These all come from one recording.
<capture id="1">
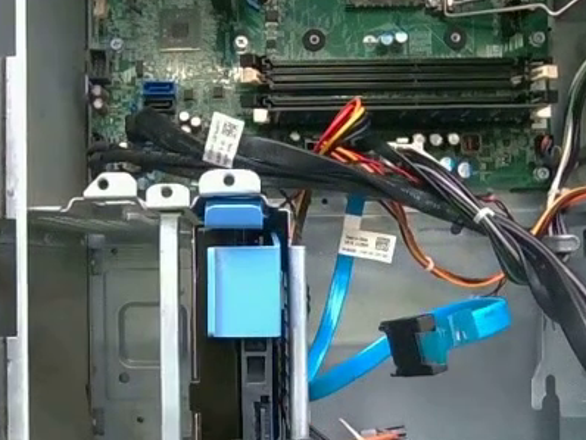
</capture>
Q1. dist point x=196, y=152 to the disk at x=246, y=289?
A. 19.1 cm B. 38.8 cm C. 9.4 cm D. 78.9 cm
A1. C

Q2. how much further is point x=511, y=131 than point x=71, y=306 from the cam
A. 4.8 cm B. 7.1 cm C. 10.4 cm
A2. A

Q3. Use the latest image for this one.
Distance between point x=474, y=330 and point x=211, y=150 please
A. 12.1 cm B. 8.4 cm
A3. A

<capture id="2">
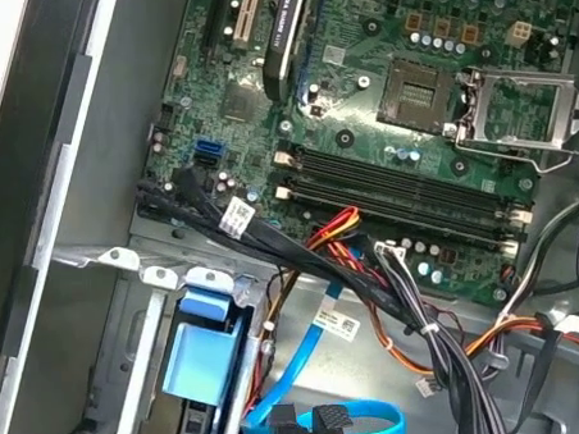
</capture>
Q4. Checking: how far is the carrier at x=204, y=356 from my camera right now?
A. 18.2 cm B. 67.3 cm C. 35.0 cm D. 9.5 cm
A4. A

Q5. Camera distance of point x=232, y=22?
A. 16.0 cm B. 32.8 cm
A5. B

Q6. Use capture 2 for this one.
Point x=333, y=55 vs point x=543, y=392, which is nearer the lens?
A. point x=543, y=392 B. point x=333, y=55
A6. A

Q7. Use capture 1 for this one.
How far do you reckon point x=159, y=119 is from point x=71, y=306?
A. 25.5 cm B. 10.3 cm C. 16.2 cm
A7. B

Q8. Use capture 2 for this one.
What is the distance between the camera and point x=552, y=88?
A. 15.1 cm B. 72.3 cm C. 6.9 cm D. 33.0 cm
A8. D

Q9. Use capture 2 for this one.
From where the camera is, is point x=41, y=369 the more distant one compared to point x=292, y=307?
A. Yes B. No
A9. B

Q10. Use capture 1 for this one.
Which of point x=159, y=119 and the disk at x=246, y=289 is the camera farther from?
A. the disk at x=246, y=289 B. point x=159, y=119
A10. B

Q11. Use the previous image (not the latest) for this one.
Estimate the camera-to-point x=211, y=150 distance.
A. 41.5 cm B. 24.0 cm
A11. B

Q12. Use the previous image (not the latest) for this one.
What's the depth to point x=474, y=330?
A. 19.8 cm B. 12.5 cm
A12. A

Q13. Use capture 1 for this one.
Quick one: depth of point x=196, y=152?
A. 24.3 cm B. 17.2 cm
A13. A

